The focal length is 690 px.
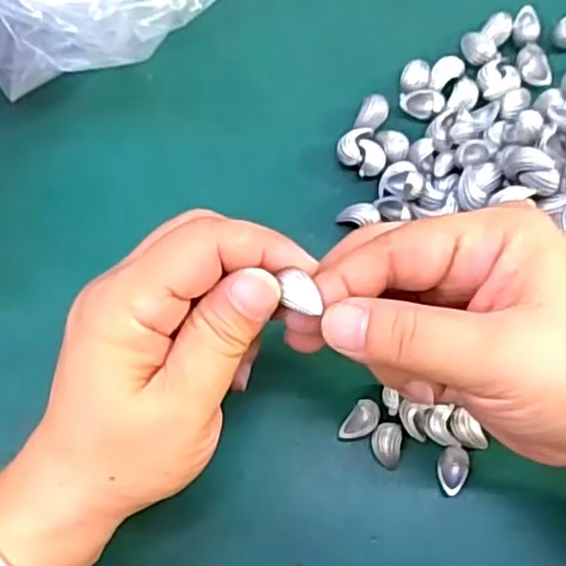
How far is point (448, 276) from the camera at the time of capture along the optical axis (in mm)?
226

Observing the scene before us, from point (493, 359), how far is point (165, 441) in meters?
0.101

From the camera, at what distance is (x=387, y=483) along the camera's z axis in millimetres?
293

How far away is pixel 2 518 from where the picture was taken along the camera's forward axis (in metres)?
0.217

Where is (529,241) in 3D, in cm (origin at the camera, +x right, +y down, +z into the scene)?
(7.3, -1.1, 21.7)

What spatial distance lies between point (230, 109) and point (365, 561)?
227mm

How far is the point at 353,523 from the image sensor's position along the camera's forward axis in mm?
289

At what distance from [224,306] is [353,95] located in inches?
6.90

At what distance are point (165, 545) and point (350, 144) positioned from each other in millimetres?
201

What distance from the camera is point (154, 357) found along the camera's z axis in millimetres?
216

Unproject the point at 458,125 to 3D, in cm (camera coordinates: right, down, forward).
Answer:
(7.8, -6.8, 33.4)

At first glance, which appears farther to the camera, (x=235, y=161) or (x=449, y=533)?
(x=235, y=161)

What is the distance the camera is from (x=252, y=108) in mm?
363

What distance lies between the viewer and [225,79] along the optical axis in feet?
1.207

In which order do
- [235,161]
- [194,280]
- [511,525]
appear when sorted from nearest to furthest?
[194,280] → [511,525] → [235,161]

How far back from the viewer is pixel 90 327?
0.695ft

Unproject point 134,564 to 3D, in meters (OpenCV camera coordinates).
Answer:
(-0.065, 0.123, 0.285)

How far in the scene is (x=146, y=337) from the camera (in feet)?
0.704

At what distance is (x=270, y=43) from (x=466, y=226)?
0.189 meters

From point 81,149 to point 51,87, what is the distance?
0.118 ft

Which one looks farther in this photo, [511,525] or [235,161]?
[235,161]

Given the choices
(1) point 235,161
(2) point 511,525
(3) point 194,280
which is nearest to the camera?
(3) point 194,280
